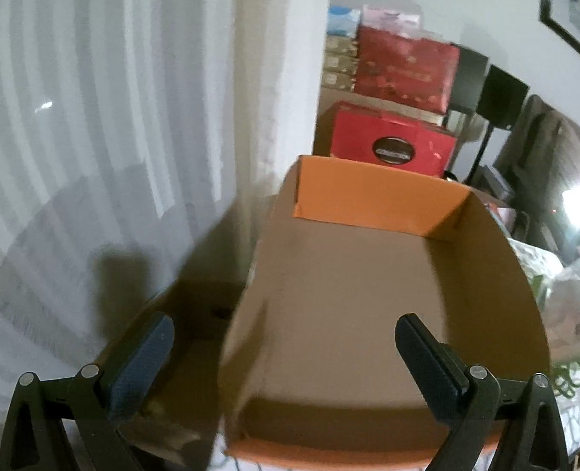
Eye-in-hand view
Looking at point (497, 313) and point (85, 350), the one further back is point (85, 350).
Between point (447, 140) and point (263, 344), the distance is 0.699 m.
In this image, the depth of point (263, 344) is roughly 0.223 m.
Depth-wise, of point (74, 359) and point (447, 140), the nearer is point (74, 359).
Measured from the camera, point (423, 264) is 0.312 m away.
From where the picture was taken, point (301, 308) is about 0.253 m away.
Straight-line distance, point (85, 350) to point (423, 264): 0.463 m.
